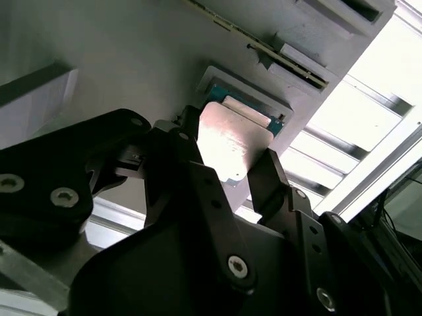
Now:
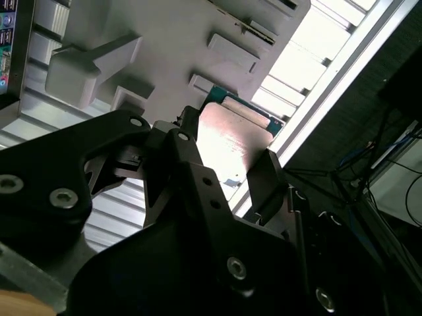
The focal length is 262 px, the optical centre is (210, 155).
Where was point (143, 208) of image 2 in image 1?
hidden
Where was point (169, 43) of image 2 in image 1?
[126, 80]
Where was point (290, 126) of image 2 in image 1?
[330, 201]
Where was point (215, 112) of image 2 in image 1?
moved
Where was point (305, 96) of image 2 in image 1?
[359, 159]
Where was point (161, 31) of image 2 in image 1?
[110, 59]
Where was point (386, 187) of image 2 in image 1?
[402, 206]
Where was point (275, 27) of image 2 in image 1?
[321, 53]
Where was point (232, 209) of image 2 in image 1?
hidden
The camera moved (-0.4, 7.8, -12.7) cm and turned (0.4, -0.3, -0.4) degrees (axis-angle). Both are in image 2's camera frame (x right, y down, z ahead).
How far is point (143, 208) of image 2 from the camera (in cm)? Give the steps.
Same point in image 1: hidden, so can't triangulate
Depth ≈ 42.3 cm
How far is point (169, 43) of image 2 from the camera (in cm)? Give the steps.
Same point in image 1: (126, 80)
Lens distortion: small
With the camera's turn undone = (126, 80) rotated by (-0.4, 0.3, 0.4) degrees = (128, 82)
Shift in x = 128 - 169 = -41 px
Pixels from centre = 128 - 210 = -82 px
Depth = (focal length · move right - pixels from centre · move ahead) / shift = (262 · (-0.4) - (-82) · (-12.7)) / (-41) = (-104.8 - 1041.4) / (-41) = -1146.2 / (-41) = 28.0 cm
